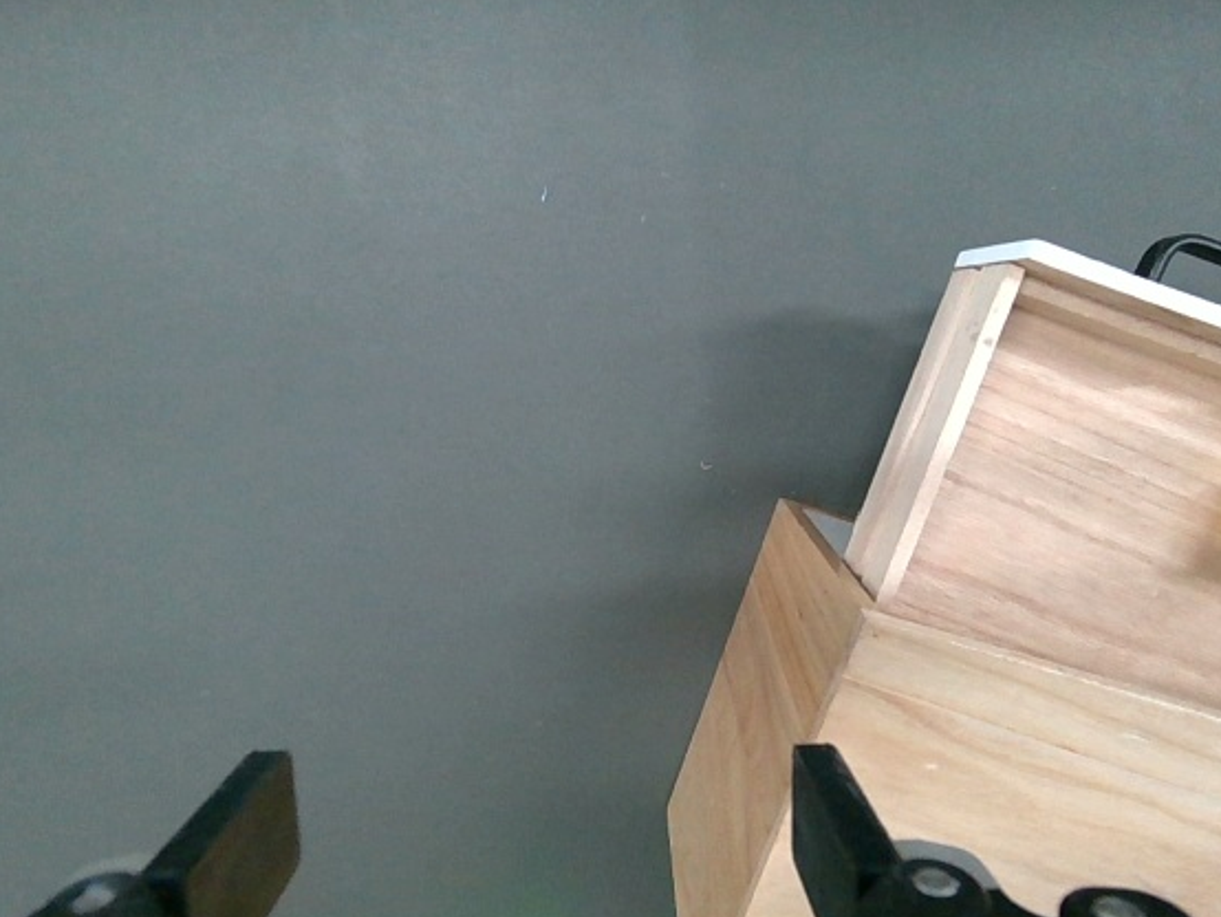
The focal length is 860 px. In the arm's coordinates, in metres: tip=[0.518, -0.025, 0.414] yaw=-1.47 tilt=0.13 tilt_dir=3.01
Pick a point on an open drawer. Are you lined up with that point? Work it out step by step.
Open drawer: at (1116, 503)
Where the gripper would land: (605, 437)
Error right in the picture ≈ 0.289 m
Error up in the picture ≈ -0.025 m
Picture right, in the arm's axes = (cos(yaw), sin(yaw)) = (cos(-1.47), sin(-1.47)) = (0.101, -0.995)
Picture up, in the arm's axes = (-sin(yaw), cos(yaw)) = (0.995, 0.101)
Move = error right * picture right + error up * picture up = 0.289 * (0.101, -0.995) + (-0.025) * (0.995, 0.101) = (0.004, -0.290) m
Goal = tip + move = (0.518, -0.025) + (0.004, -0.290) = (0.522, -0.315) m
Length of the move = sqrt(0.004^2 + (-0.290)^2) = 0.290 m
Lined up (within 0.02 m)? 0.290 >= 0.02, so no
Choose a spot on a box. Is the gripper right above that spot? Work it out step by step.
Box: at (948, 823)
Where the gripper would land: (605, 437)
Error right in the picture ≈ 0.166 m
Error up in the picture ≈ -0.156 m
Picture right, in the arm's axes = (cos(yaw), sin(yaw)) = (cos(-1.47), sin(-1.47)) = (0.101, -0.995)
Picture up, in the arm's axes = (-sin(yaw), cos(yaw)) = (0.995, 0.101)
Move = error right * picture right + error up * picture up = 0.166 * (0.101, -0.995) + (-0.156) * (0.995, 0.101) = (-0.138, -0.181) m
Goal = tip + move = (0.518, -0.025) + (-0.138, -0.181) = (0.380, -0.206) m
Length of the move = sqrt((-0.138)^2 + (-0.181)^2) = 0.228 m
Lined up (within 0.02 m)? 0.228 >= 0.02, so no
